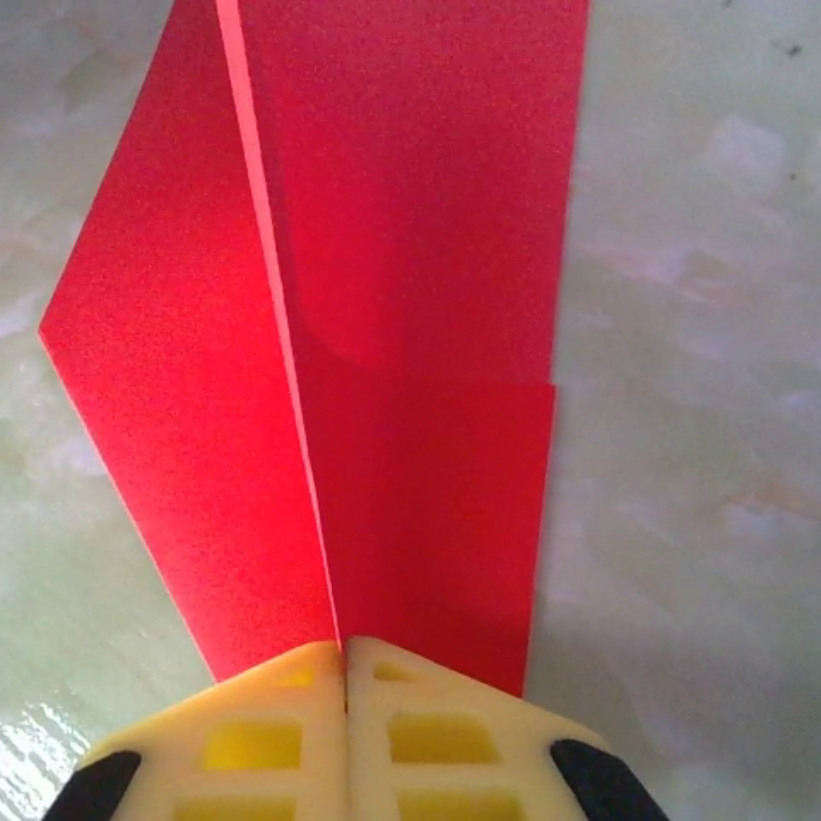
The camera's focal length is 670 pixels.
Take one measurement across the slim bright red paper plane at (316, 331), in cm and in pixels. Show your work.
Physical span ≈ 10.0 cm
Edges: (48, 309), (551, 352)
Span in the image = √((551 - 48)² + (352 - 309)²) = 505 px
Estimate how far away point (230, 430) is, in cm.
11.8
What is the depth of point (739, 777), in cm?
8.7
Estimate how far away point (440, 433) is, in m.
0.109
